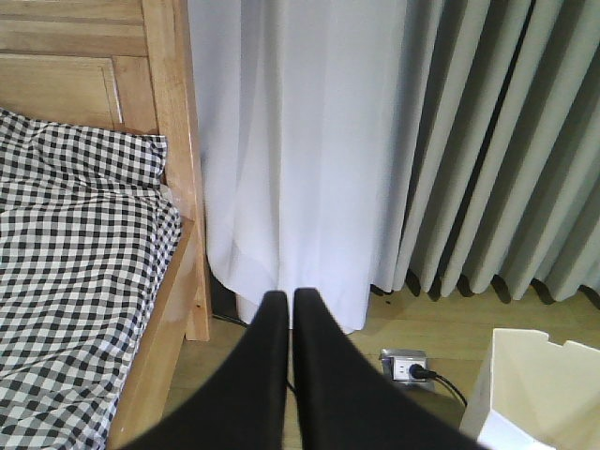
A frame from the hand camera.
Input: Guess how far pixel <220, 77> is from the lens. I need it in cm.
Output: 98.5
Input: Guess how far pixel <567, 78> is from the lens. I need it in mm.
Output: 1042
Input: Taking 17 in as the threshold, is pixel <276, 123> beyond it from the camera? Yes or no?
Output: yes
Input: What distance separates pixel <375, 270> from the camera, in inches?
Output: 53.7
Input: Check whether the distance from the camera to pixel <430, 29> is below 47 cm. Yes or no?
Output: no
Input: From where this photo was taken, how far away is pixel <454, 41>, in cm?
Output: 100.1
